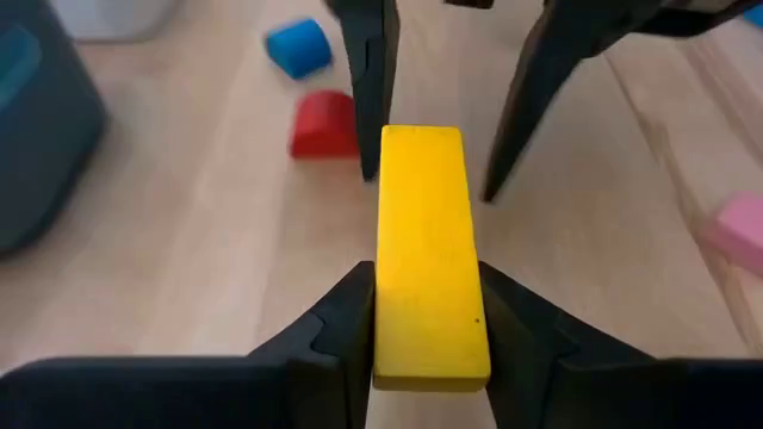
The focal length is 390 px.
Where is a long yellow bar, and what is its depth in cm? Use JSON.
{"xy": [430, 352], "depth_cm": 8.1}
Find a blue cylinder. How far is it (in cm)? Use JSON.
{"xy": [298, 47], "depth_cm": 23.5}
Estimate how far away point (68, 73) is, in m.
0.192
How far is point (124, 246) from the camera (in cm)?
17.8
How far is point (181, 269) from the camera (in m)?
0.170
